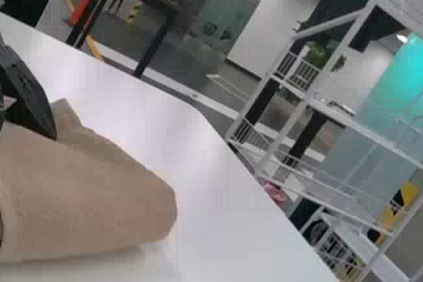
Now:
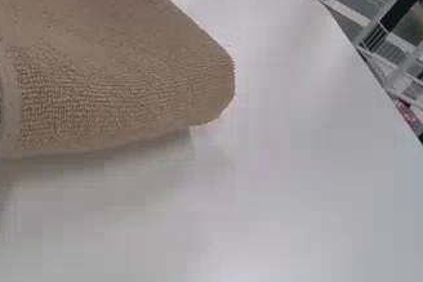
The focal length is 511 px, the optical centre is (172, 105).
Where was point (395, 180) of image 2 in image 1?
[267, 245]
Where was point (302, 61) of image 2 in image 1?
[189, 161]
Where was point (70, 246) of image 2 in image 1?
out of view
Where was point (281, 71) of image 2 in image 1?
[175, 171]
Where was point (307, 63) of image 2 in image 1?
[193, 163]
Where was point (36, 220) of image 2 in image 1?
out of view
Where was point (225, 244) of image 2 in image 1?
out of view
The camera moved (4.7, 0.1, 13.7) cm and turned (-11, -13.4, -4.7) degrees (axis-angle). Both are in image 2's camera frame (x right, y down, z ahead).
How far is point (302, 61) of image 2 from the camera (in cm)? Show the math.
Match in image 1: (189, 161)
Lens distortion: small
Without the rotation = (189, 161) rotated by (11, 13.4, 4.7) degrees = (311, 69)
Parallax in x = 311 - 302 = 9 px, too small to triangulate
Estimated depth ≈ 57.2 cm
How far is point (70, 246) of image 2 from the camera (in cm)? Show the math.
Match in image 1: out of view, so can't triangulate
Estimated depth ≈ 21.2 cm
